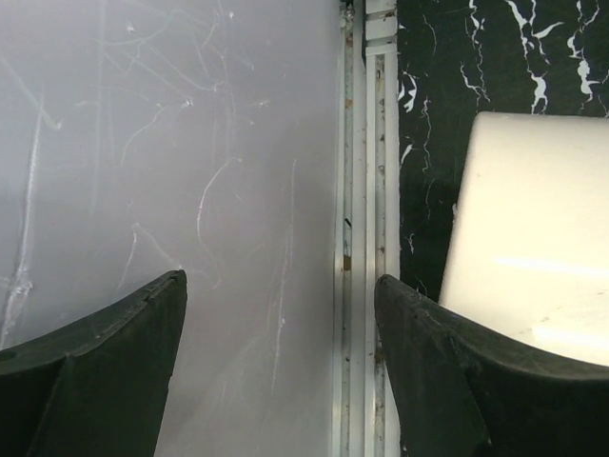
**Would you say the surface at 172,132 sits under 37 cm away from the camera? Answer yes or no.**
Yes.

**Is it more than 10 cm from the camera to the surface at 509,431? Answer yes or no.**
No.

**Estimate, in the real 3D scene, the distance from the surface at 3,365 to the surface at 172,132. (in cm)**
11.2

**What's the distance to the surface at 102,312 from the camera position in cm?**
10.0

